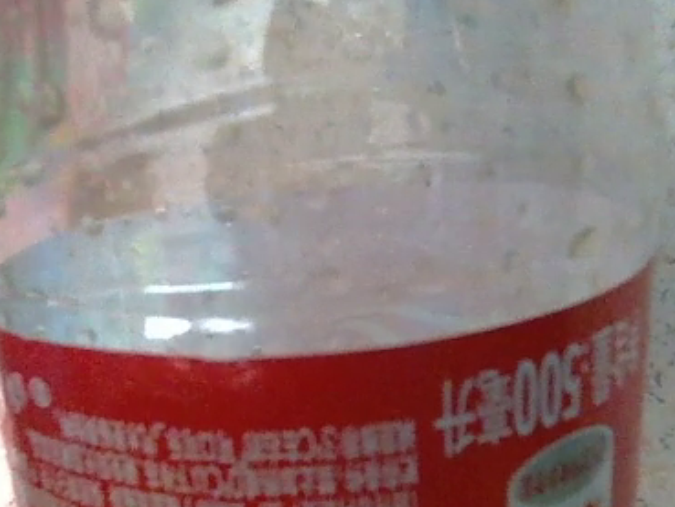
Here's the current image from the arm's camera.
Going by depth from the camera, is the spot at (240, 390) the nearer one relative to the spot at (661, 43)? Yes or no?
yes
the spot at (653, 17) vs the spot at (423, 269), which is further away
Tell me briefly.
It would be the spot at (653, 17).
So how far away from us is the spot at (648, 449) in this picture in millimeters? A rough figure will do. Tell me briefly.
Somewhere near 131 millimetres.
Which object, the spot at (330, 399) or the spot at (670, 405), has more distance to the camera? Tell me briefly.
The spot at (670, 405), I'd say.
